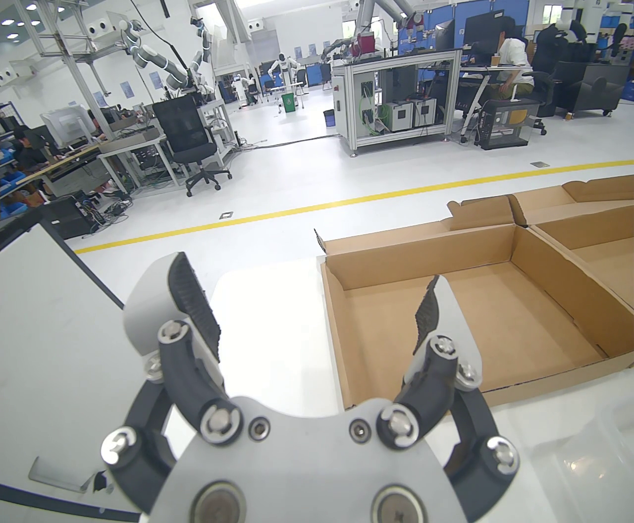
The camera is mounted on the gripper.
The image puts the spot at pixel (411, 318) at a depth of 0.34 m.
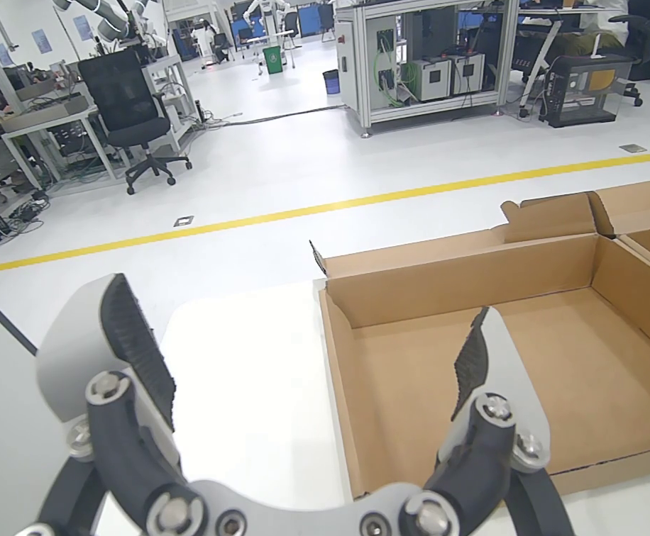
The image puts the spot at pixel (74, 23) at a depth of 3.55 m.
